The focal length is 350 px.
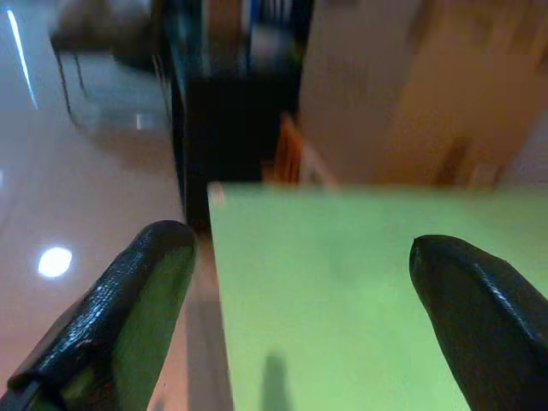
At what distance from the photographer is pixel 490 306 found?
0.068 m

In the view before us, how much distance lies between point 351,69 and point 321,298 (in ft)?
1.447

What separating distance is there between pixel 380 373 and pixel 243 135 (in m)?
0.701

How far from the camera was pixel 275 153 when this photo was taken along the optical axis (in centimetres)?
92.0

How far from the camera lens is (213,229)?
0.347 meters

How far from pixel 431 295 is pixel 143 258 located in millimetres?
72

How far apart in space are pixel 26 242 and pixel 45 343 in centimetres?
106.8

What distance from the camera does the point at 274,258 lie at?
328 millimetres

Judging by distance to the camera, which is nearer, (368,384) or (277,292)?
(368,384)

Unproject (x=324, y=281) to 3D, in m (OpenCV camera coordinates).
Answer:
(0.041, 0.069, 0.315)

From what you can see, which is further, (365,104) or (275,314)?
(365,104)

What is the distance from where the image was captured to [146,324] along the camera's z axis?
0.070 meters

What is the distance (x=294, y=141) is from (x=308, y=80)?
0.139 metres

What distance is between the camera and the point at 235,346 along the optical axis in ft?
0.814

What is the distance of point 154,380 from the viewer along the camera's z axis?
7.9 centimetres

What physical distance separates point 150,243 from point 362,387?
21.5 centimetres

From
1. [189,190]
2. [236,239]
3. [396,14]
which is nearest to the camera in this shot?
[236,239]

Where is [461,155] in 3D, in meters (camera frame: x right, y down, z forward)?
(0.318, -0.088, 0.603)

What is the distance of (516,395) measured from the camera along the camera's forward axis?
0.063 m

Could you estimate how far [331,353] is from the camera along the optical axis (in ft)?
0.843

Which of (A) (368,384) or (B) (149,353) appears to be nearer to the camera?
(B) (149,353)

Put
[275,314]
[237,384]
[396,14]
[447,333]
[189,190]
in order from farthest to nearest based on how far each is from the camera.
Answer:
[189,190] → [396,14] → [275,314] → [237,384] → [447,333]

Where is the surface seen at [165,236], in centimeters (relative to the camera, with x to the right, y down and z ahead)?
(-2.8, 0.8, 8.6)
